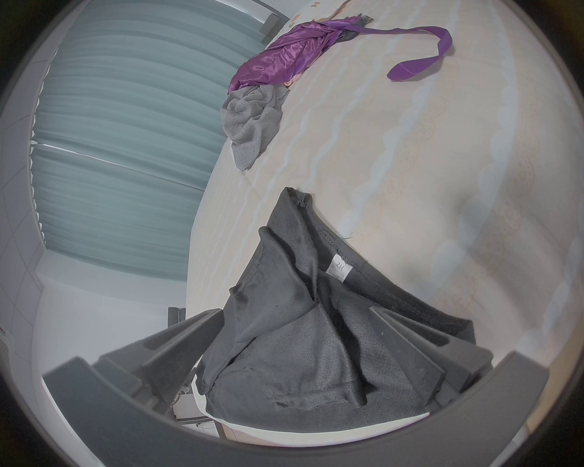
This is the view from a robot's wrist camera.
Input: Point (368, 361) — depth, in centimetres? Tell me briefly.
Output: The camera is separated from point (368, 361) by 7.6 cm.
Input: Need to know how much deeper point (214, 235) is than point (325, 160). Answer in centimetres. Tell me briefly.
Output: From the camera, point (214, 235) is more distant than point (325, 160) by 31.5 cm.
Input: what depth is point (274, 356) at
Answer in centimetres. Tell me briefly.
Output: Point (274, 356) has a depth from the camera of 13.7 cm.
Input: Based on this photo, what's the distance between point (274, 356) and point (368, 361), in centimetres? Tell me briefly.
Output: Between point (274, 356) and point (368, 361), the distance is 10.2 cm.
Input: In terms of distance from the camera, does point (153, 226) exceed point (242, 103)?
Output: Yes
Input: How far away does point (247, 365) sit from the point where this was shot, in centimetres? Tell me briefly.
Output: The range from the camera to point (247, 365) is 17.0 cm.
